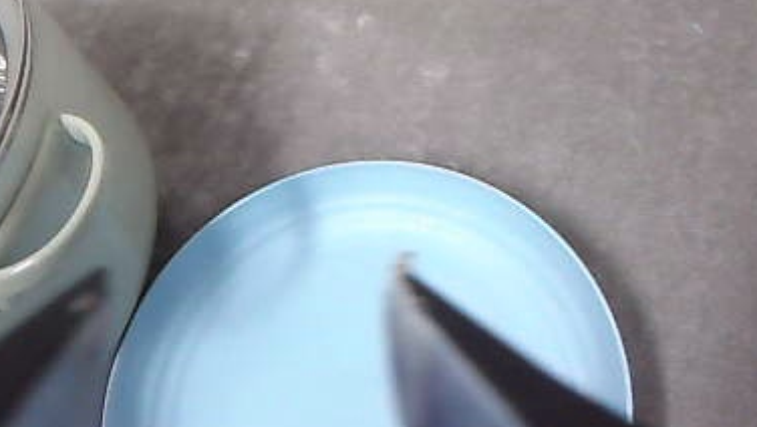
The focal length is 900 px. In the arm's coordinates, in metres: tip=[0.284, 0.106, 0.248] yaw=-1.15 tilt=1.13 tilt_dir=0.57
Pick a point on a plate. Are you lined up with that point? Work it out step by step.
Plate: at (367, 383)
Spot straight below the gripper: below the picture
Offset right in the picture ≈ -0.020 m
Offset up in the picture ≈ 0.094 m
Picture right, in the arm's axes = (cos(yaw), sin(yaw)) = (cos(-1.15), sin(-1.15)) = (0.408, -0.913)
Picture up, in the arm's axes = (-sin(yaw), cos(yaw)) = (0.913, 0.408)
Move = offset right × picture right + offset up × picture up = -0.020 × (0.408, -0.913) + 0.094 × (0.913, 0.408) = (0.078, 0.057) m
Target = tip + move = (0.284, 0.106) + (0.078, 0.057) = (0.362, 0.163) m
Distance to move = √(0.078² + 0.057²) = 0.097 m
Lined up (within 0.02 m)? 0.097 ≥ 0.02, so no
